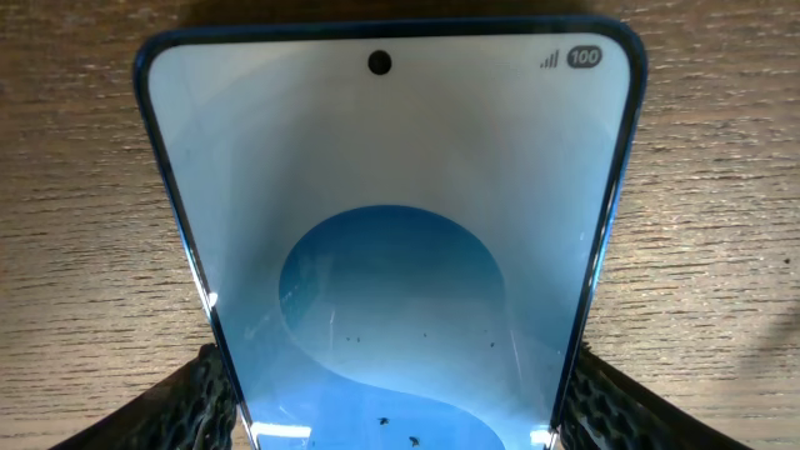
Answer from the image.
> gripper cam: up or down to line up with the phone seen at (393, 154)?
up
